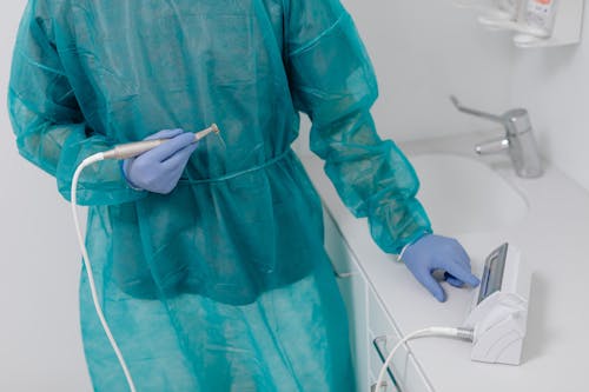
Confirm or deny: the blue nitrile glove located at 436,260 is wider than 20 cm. No
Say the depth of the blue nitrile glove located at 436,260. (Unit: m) 1.807 m
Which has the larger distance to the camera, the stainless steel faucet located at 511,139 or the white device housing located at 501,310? The stainless steel faucet
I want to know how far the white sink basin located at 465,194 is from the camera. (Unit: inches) 90.8 in
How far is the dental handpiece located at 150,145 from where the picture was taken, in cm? 170.6 cm
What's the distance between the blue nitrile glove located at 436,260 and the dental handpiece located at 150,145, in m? 0.502 m
